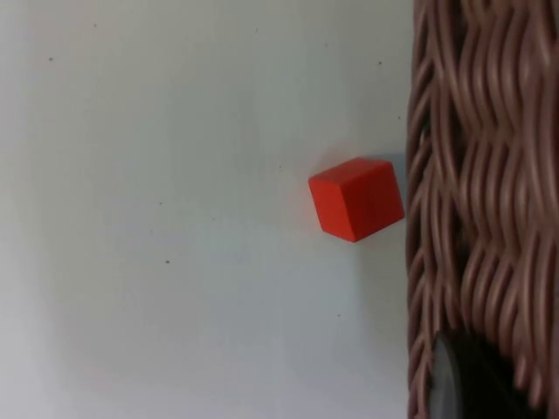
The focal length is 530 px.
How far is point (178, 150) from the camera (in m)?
0.228
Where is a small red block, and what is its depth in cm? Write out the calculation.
Position in the image: (355, 195)
Edge pixels: (317, 212), (397, 186)
Span in pixels = √((397 − 317)² + (212 − 186)²) = 84 px
Real span ≈ 3.9 cm
Distance from the camera = focal length × real span / span in pixels = 530 × 3.9 / 84 = 24.6 cm
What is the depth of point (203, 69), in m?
0.227
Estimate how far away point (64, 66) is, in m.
0.205
